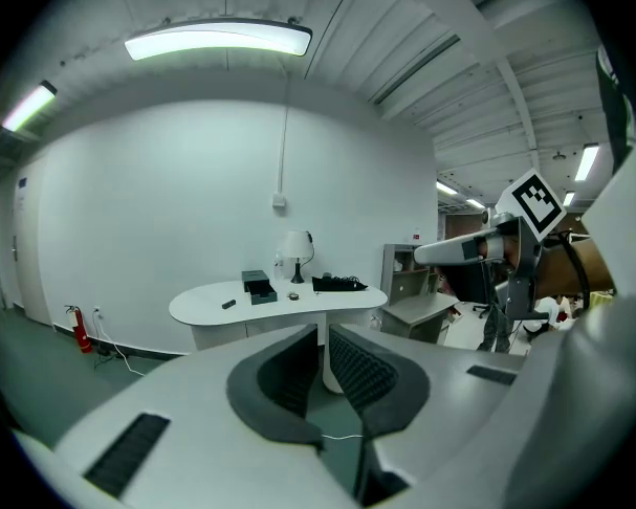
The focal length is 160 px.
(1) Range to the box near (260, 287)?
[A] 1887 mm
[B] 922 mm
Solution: [B] 922 mm
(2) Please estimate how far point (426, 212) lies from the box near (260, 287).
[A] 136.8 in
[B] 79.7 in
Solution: [B] 79.7 in
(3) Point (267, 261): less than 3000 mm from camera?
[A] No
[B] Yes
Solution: [B] Yes
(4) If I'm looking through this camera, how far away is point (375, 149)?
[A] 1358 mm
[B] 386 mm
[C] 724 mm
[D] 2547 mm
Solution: [A] 1358 mm
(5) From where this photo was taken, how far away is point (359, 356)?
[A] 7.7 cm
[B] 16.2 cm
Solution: [A] 7.7 cm
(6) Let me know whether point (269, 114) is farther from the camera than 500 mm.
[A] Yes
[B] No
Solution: [A] Yes
